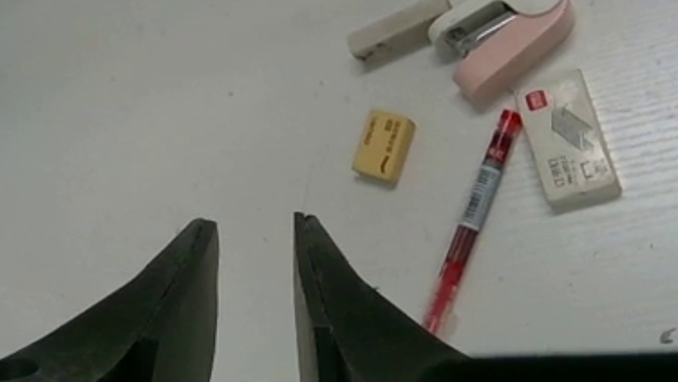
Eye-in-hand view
Side to side, the width of the small white staple box @ (574, 160) is about 0.030 meters.
Side to side, the width of the yellow eraser @ (384, 145) is about 0.024 meters.
A straight line from the red pen @ (476, 216) to the small white staple box @ (574, 160) would be 0.050 meters long.
The longest side of the yellow eraser @ (384, 145) is approximately 0.034 meters.
Of the small white staple box @ (574, 160) and the grey eraser @ (398, 31), the one farther from the camera is the grey eraser.
From one end to the other, the small white staple box @ (574, 160) is roughly 0.057 meters.
The segment joining the yellow eraser @ (384, 145) and the pink stapler @ (507, 26) has a length of 0.080 meters.
